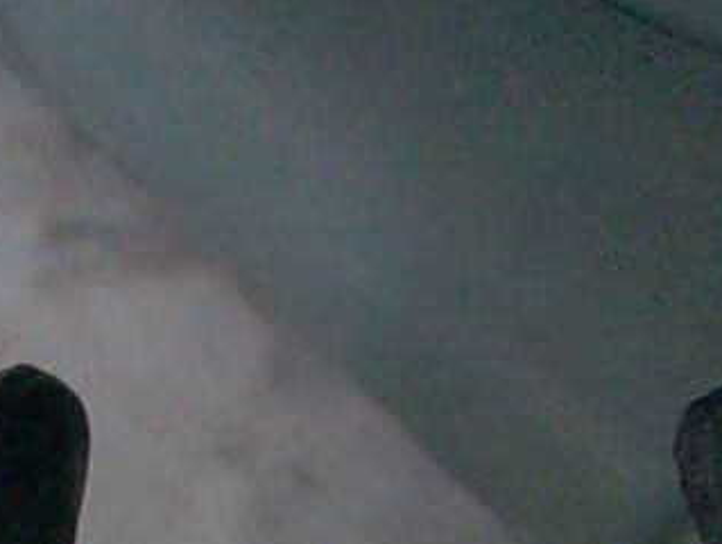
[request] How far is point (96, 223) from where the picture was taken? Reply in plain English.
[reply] I'd say 100.9 cm.
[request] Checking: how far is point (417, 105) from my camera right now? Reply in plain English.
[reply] I'd say 49.5 cm.
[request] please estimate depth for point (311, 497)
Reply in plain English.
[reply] It's 83.6 cm away.
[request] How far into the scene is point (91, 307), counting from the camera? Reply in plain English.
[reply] It's about 94.8 cm away.
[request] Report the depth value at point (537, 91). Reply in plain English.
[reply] Point (537, 91) sits about 49.3 cm away.
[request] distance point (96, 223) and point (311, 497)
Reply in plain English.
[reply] It comes to 39.8 cm.
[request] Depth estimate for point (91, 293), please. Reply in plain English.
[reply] Around 95.8 cm.
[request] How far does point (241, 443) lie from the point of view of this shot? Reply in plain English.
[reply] 86.2 cm.
